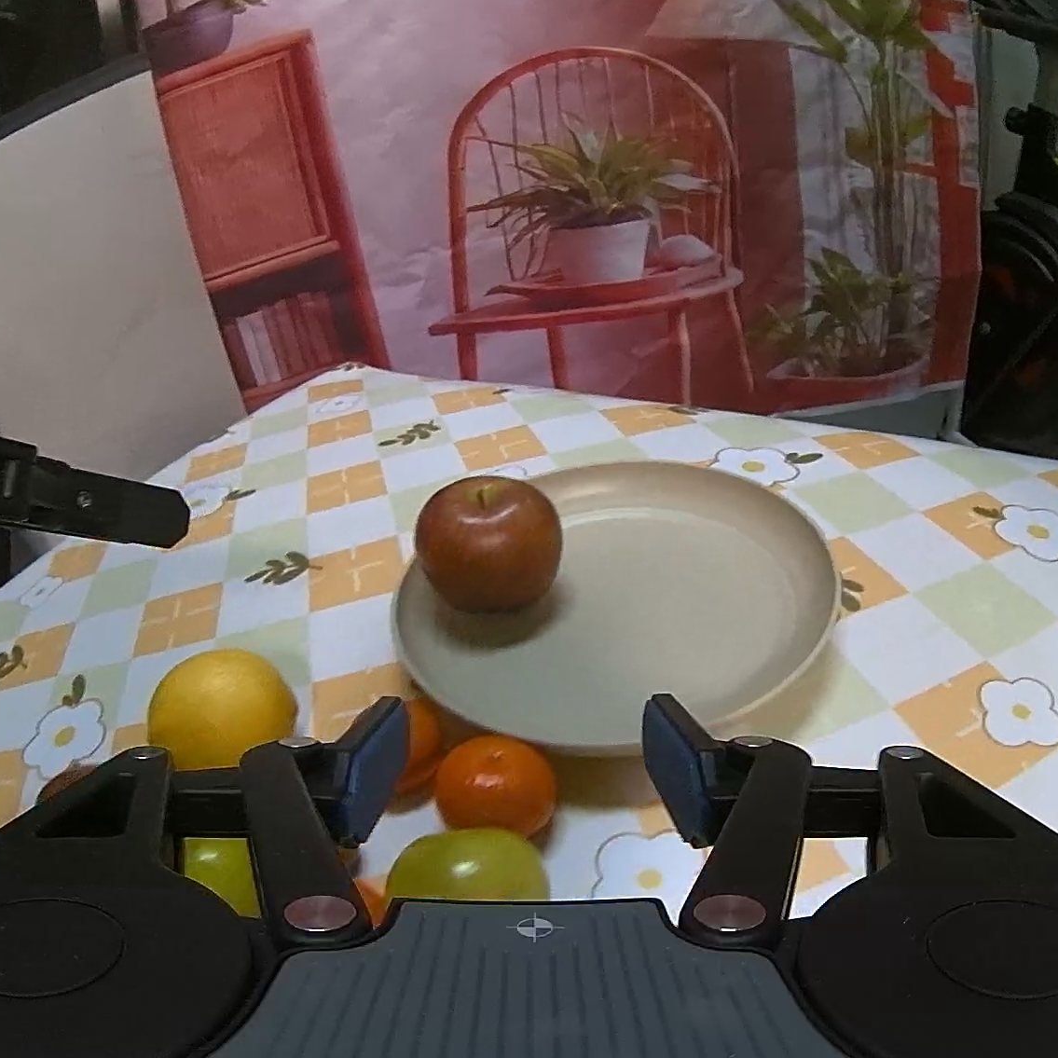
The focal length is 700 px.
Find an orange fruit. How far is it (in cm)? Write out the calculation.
Position in the image: (488, 780)
Endpoints: (434, 777), (557, 791)
Apparent size = sqrt((557 - 434)^2 + (791 - 777)^2) = 124 px
Actual size: about 4.0 cm
Distance from the camera = focal length * actual size / apparent size = 700 * 4.0 / 124 = 22.6 cm
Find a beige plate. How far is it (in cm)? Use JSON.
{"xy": [695, 586], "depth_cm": 31.6}
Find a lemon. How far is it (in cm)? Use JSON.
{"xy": [219, 704], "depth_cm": 23.7}
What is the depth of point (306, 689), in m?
0.30
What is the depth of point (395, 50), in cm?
68.2
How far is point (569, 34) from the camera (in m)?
0.71
